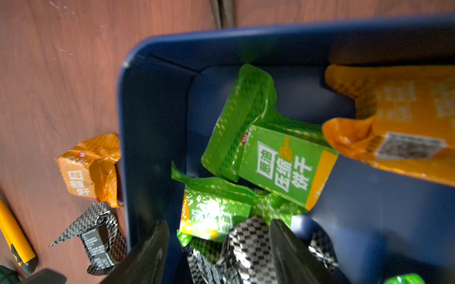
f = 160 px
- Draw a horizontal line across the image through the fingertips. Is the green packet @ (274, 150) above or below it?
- Above.
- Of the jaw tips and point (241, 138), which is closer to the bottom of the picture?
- The jaw tips.
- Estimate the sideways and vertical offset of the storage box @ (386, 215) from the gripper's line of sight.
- 3.7 inches to the right, 0.5 inches up.
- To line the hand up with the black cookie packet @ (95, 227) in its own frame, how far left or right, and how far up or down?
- 5.2 inches to the left, 2.4 inches down.
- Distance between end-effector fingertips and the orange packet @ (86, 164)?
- 4.8 inches.
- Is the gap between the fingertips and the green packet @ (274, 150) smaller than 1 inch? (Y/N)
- N.
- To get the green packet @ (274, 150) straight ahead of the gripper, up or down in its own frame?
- Up.
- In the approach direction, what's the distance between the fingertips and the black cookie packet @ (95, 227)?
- 1.8 inches.
